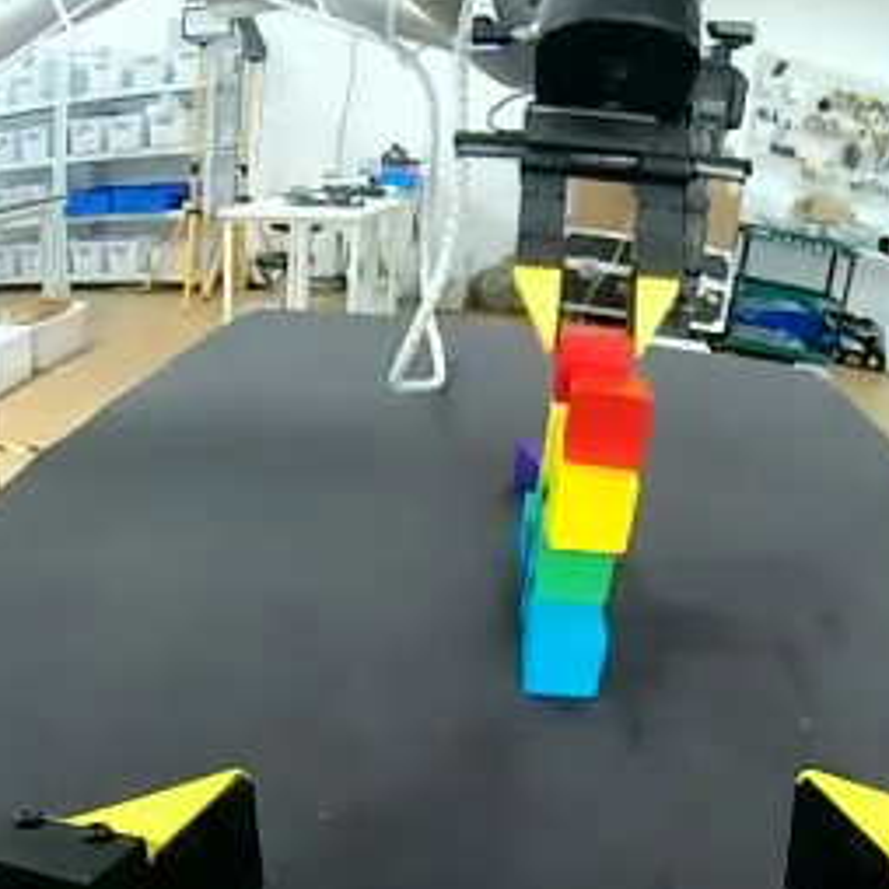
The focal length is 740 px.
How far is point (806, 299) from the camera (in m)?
4.053
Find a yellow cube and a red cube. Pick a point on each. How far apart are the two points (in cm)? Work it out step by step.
Yellow cube: at (593, 498), depth ≈ 27.7 cm
Red cube: at (610, 407), depth ≈ 26.8 cm
Gap in the image plane ≈ 3.4 cm
Depth gap = 27.7 − 26.8 = 0.9 cm
Distance = √(gap in the image plane² + depth gap²) = √(3.4² + 0.9²) = 3.5 cm
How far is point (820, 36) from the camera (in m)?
3.718
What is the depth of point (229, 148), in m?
3.804
